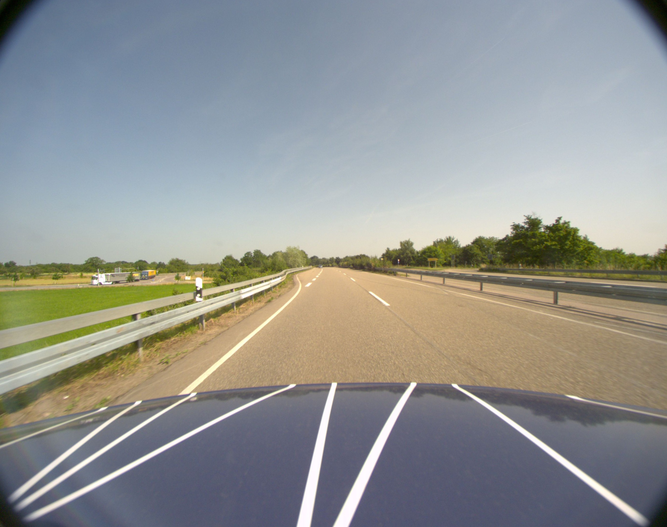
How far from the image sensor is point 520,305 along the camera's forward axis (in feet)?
27.9

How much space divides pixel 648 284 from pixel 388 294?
18.4 meters

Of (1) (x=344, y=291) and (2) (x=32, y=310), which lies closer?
(1) (x=344, y=291)

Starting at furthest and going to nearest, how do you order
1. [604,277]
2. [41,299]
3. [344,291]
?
1. [41,299]
2. [604,277]
3. [344,291]

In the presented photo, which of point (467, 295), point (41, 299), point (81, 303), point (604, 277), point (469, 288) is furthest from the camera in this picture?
point (41, 299)

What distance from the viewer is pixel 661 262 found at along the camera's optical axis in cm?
2020

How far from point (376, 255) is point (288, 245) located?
30775 millimetres

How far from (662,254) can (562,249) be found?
8429 mm

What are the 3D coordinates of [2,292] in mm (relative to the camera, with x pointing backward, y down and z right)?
(-60230, 6889, -85445)

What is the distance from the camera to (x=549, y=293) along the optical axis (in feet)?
25.7

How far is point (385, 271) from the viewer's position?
32343 mm

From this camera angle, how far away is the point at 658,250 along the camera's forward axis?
2149 centimetres

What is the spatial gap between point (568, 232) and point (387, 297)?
33.2m

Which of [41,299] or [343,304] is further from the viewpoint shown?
[41,299]

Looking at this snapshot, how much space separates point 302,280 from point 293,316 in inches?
662

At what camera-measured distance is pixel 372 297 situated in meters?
11.2

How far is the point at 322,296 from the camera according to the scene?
11939 millimetres

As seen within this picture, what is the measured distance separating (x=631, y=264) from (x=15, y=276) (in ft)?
488

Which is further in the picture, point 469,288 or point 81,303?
point 81,303

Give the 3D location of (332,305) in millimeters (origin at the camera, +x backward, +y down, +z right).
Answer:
(-9363, 1556, -94)

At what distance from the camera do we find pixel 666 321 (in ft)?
22.3

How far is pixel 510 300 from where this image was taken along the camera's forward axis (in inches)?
386

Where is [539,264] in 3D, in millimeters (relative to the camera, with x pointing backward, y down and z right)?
(-31529, -280, 27541)
